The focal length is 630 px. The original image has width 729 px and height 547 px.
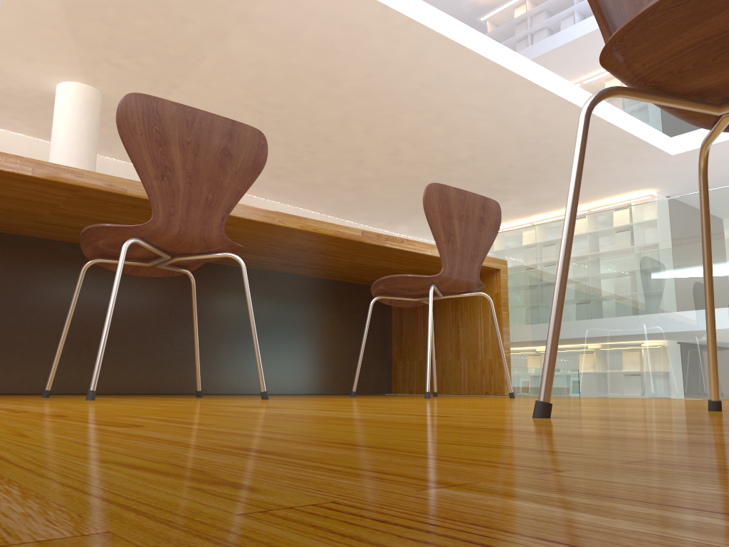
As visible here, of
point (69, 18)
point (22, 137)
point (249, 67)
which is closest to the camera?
point (69, 18)

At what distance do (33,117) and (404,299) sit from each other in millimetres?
6383

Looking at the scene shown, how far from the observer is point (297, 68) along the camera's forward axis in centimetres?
608

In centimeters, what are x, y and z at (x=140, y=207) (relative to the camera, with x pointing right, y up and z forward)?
(-67, 20, 190)

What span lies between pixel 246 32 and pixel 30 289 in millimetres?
3926

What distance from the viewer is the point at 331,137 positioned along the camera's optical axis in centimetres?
750

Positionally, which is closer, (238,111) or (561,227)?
(561,227)

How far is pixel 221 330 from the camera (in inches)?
106

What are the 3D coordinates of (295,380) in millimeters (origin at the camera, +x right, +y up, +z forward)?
(-317, -494, 2912)

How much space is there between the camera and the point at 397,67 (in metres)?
5.98

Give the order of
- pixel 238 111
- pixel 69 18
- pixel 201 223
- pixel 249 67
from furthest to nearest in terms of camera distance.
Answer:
1. pixel 238 111
2. pixel 249 67
3. pixel 69 18
4. pixel 201 223

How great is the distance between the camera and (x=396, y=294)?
225 cm

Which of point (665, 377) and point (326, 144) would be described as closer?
point (665, 377)

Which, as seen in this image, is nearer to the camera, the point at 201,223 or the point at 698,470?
the point at 698,470

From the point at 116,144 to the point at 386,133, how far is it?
3301 mm

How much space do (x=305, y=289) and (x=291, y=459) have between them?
2784mm

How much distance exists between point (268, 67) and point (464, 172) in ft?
10.7

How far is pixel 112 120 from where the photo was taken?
7.07 meters

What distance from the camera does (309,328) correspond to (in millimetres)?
2998

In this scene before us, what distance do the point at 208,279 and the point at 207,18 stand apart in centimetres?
347

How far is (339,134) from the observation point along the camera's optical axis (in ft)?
24.4

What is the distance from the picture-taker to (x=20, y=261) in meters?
2.24

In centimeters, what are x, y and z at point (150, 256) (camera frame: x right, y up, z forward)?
(-55, 4, 161)
